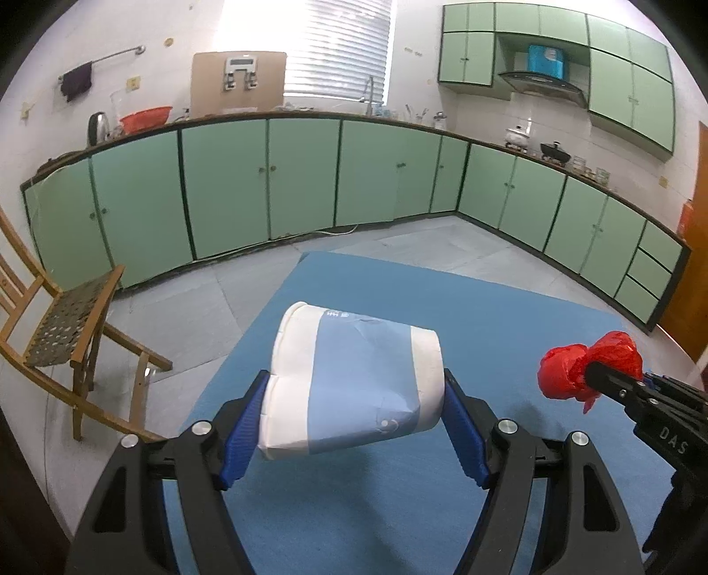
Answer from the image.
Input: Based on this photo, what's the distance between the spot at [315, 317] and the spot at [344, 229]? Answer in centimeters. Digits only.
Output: 167.4
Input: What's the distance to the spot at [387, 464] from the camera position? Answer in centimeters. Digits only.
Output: 16.1
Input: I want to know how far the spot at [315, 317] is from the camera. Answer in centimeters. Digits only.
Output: 12.5
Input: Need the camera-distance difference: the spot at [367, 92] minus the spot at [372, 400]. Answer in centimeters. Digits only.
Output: 150.7
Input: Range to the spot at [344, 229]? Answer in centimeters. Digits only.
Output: 172.9
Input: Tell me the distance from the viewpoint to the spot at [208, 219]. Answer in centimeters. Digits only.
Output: 114.0
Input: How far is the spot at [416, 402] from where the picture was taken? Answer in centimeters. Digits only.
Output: 10.1
